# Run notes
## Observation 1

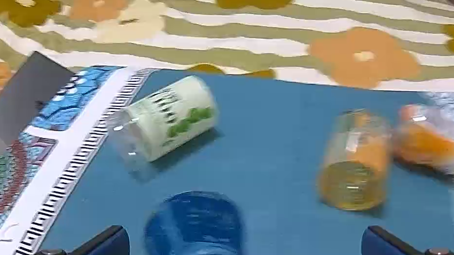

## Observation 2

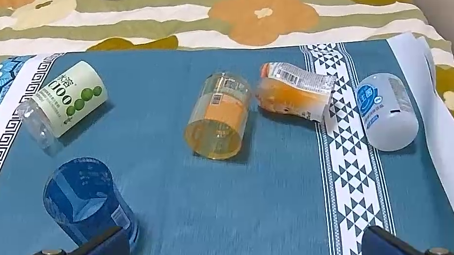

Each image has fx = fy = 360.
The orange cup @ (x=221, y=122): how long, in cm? 9.6
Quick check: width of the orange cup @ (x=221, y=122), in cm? 5.7
